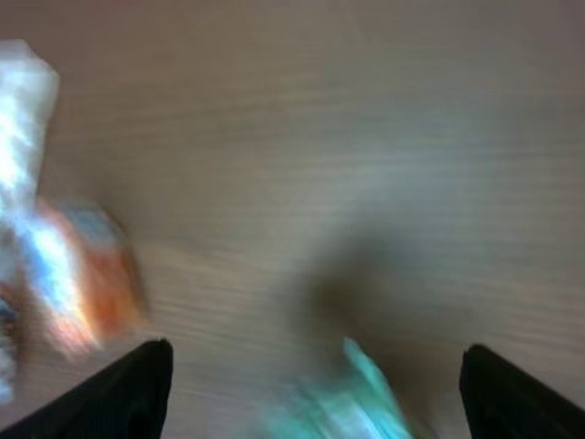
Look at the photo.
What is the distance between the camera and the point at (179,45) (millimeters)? 271 mm
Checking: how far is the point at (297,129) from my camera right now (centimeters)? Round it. 25 cm
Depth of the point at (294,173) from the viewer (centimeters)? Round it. 25 cm
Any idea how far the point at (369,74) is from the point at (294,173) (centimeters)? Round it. 8 cm
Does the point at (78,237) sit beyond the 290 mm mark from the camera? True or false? False
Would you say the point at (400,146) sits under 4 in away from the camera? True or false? False
